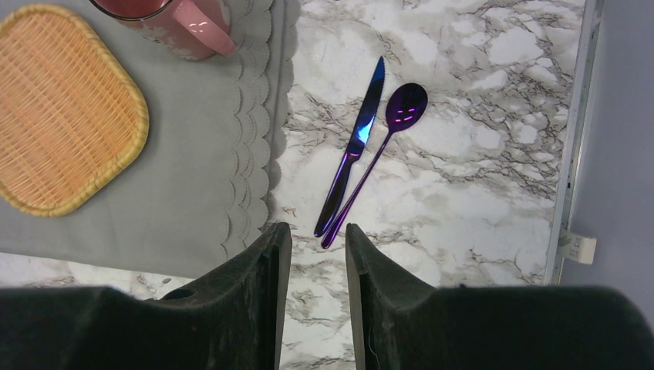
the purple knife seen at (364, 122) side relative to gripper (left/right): Right.
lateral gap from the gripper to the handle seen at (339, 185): Right 1.8 centimeters.
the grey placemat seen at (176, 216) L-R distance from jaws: Left 17.2 centimeters.
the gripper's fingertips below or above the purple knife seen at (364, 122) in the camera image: Below.
